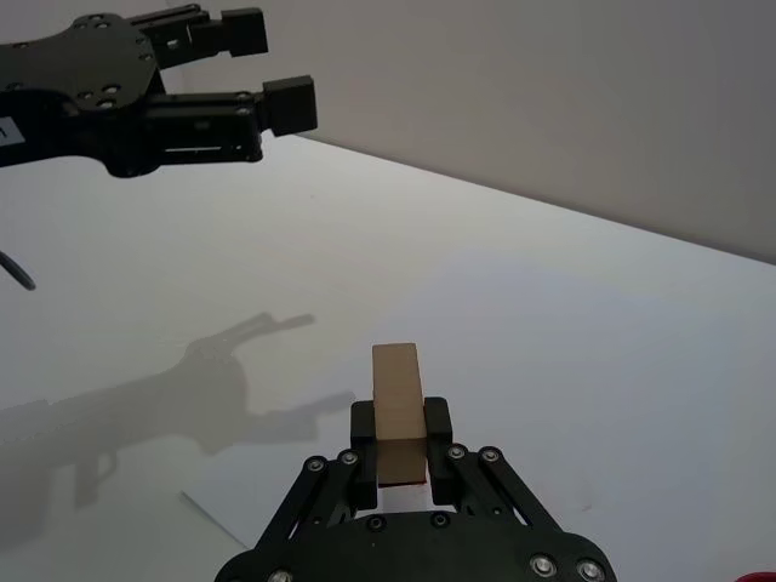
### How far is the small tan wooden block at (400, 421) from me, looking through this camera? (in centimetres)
Approximately 16.2 centimetres.

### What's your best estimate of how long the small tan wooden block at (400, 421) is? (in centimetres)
close to 5.0 centimetres

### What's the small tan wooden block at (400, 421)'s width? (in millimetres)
17 millimetres, roughly.

